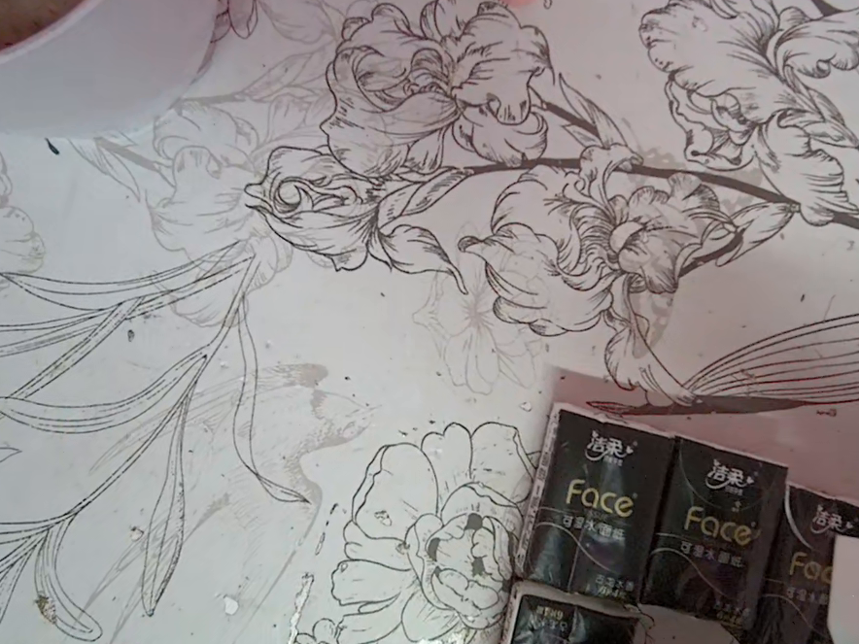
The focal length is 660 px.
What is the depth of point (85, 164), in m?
0.247
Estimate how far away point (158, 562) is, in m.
0.248
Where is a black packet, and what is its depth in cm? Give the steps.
Position in the image: (723, 498)
Opposite edges: (657, 523), (769, 554)
Span in the image = √((769 − 657)² + (554 − 523)²) = 116 px
Physical span ≈ 4.6 cm
Distance from the camera = focal length × physical span / span in the image = 660 × 4.6 / 116 = 26.2 cm
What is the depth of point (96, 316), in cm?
24.5
